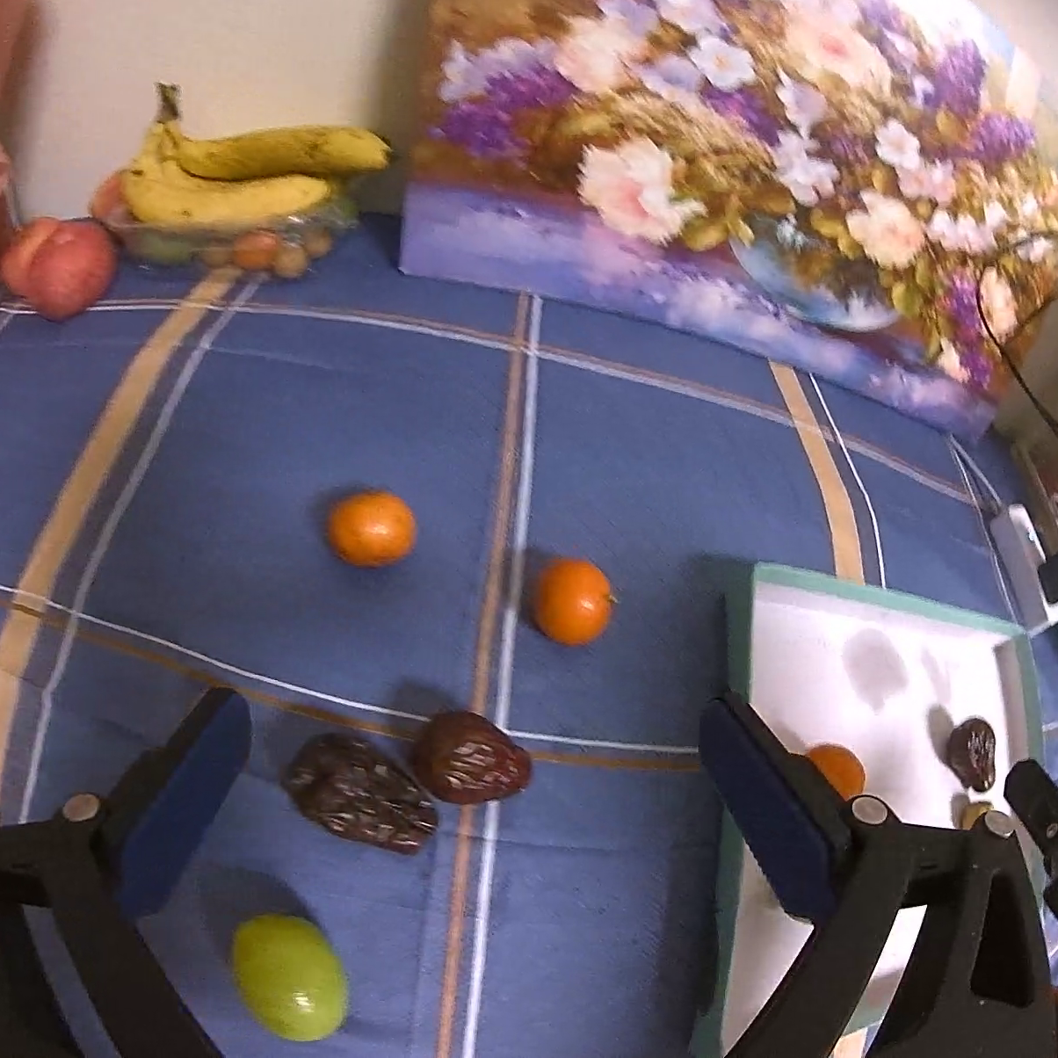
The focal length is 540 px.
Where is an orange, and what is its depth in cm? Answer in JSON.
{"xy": [370, 528], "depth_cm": 21.4}
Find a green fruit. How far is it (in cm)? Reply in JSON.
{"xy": [292, 980], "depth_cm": 12.1}
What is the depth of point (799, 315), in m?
0.330
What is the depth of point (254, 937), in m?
0.129
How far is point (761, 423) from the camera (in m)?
0.317
